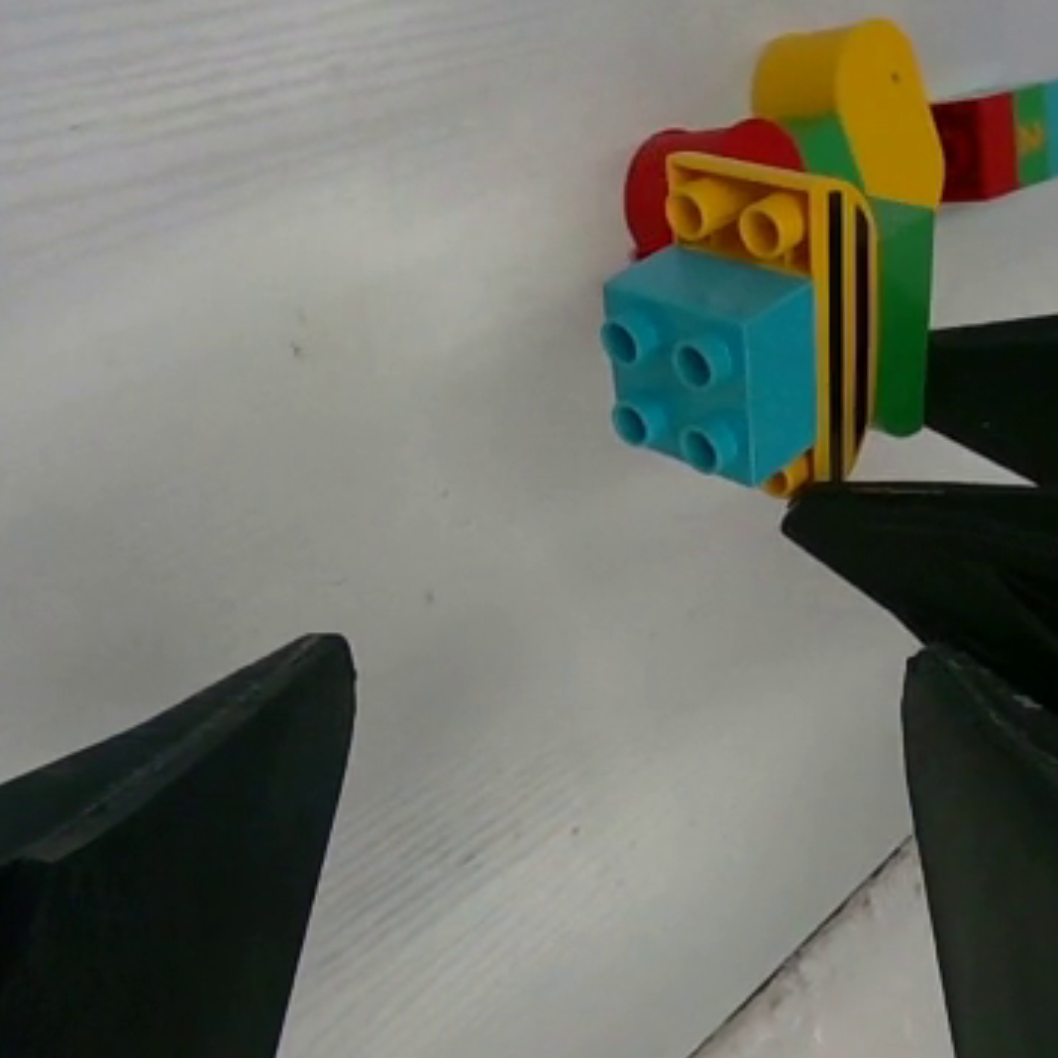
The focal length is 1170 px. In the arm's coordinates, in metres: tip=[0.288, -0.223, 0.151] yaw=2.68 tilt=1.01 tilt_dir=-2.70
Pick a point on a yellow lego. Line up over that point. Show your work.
Yellow lego: at (797, 224)
Spot straight below the gripper: (195, 543)
Error right in the picture ≈ 0.053 m
Error up in the picture ≈ 0.060 m
Picture right, in the arm's axes = (cos(yaw), sin(yaw)) = (cos(2.68), sin(2.68)) = (-0.895, 0.445)
Picture up, in the arm's axes = (-sin(yaw), cos(yaw)) = (-0.445, -0.895)
Move = error right × picture right + error up × picture up = 0.053 × (-0.895, 0.445) + 0.060 × (-0.445, -0.895) = (-0.074, -0.030) m
Goal = tip + move = (0.288, -0.223) + (-0.074, -0.030) = (0.214, -0.253) m
Length of the move = √((-0.074)² + (-0.030)²) = 0.080 m
Already lined up (within 0.02 m)? 0.080 ≥ 0.02, so no
